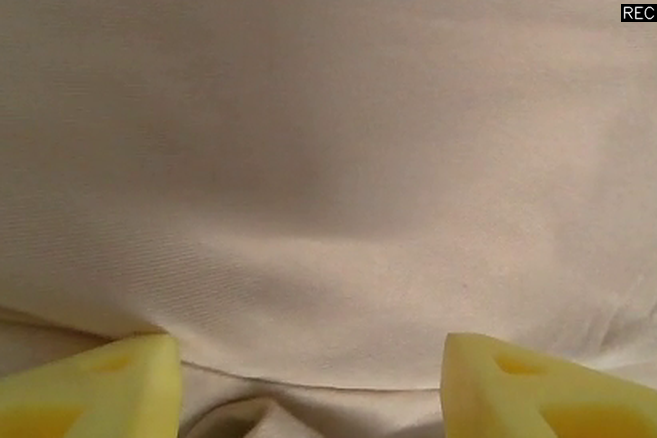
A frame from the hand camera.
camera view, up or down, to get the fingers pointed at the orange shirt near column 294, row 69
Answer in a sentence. Aiming the end effector at the orange shirt near column 294, row 69 requires, in the camera image, a move up.
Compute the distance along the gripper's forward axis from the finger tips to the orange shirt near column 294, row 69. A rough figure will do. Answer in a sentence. Projected onto the approach axis, the distance from the fingertips to the orange shirt near column 294, row 69 comes to 1in.
